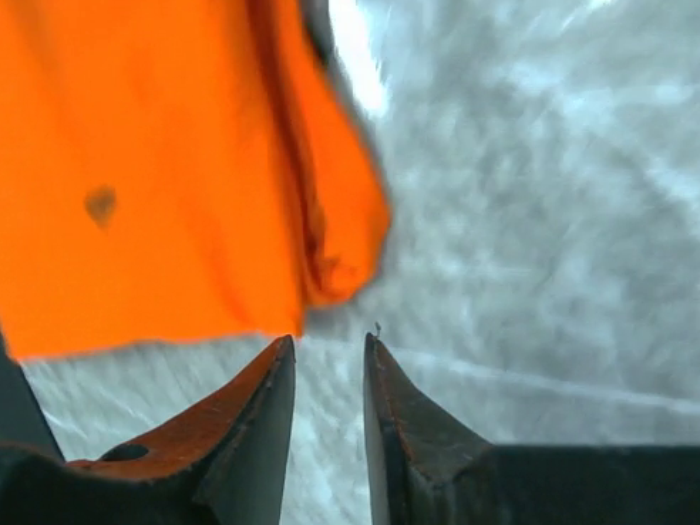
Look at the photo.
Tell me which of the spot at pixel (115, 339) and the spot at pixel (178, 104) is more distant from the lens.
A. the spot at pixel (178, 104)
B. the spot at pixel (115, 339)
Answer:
B.
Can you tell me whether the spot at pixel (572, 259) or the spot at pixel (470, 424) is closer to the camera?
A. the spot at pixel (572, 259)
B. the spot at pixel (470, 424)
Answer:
A.
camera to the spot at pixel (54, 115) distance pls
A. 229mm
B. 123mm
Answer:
A.
